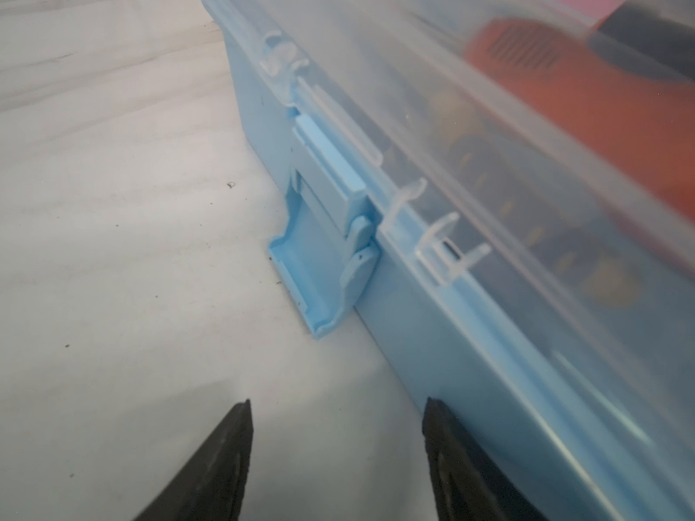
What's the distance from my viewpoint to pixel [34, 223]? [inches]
Approximately 5.3 in.
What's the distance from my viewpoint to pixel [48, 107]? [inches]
Approximately 7.0 in.
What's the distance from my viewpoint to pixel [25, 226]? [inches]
Approximately 5.3 in.
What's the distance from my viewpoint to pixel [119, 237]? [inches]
Approximately 5.4 in.
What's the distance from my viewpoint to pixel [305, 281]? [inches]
Approximately 5.1 in.
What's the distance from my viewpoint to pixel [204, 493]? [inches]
Approximately 2.5 in.
